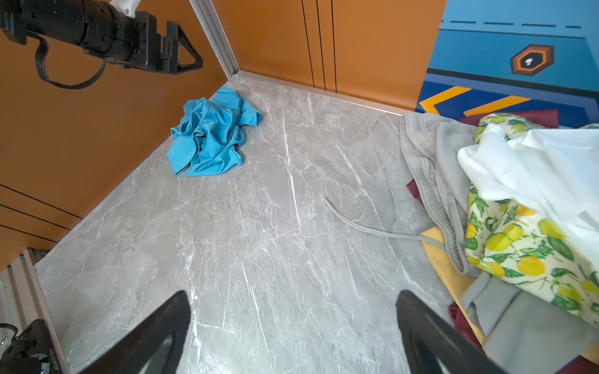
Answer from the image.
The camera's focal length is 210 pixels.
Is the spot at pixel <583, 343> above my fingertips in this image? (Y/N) N.
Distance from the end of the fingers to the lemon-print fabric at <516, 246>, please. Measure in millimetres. 283 millimetres.
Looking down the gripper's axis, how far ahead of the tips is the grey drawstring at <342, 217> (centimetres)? 23.9 centimetres.
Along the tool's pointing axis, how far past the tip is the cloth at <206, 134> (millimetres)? 406 millimetres.
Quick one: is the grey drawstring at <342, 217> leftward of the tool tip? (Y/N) N.
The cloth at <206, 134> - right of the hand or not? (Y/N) N.
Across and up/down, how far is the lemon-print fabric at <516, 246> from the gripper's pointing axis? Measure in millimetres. 249 millimetres right; 76 millimetres down.
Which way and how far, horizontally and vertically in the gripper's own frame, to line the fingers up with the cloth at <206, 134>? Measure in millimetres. 187 millimetres left; 38 millimetres down.
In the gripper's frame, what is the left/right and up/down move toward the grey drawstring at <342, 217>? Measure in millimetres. 90 millimetres right; 131 millimetres down.
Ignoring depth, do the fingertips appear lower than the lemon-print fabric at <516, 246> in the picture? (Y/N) Y.
